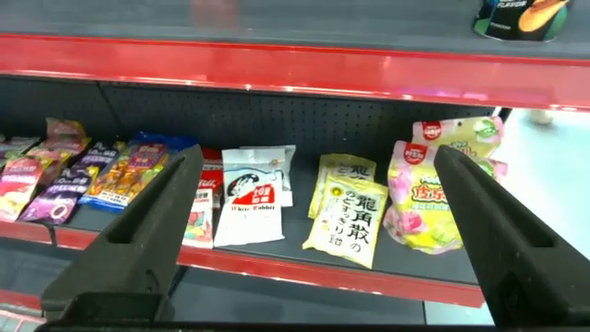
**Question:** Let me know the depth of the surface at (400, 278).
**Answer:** 556 millimetres

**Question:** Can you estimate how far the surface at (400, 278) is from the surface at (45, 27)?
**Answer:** 624 millimetres

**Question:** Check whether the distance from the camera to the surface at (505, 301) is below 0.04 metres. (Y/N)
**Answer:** N

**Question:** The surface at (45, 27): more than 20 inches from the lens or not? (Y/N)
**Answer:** N

